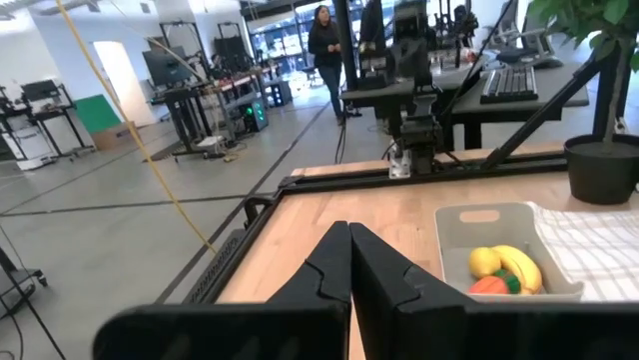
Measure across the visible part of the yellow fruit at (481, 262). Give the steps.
Real size ≈ 4.2 cm
Edge pixels: (470, 266), (499, 256)
Size in pixels = sqrt((499 - 470)^2 + (266 - 256)^2) = 31 px
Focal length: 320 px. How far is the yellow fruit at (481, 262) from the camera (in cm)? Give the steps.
Distance = focal length * real size / size in pixels = 320 * 4.2 / 31 = 43.4 cm
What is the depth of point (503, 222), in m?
0.496
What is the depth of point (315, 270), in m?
0.072
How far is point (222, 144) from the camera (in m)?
5.183
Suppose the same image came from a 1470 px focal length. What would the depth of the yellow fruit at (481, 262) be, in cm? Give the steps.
Distance = focal length * real size / size in pixels = 1470 * 4.2 / 31 = 199.2 cm
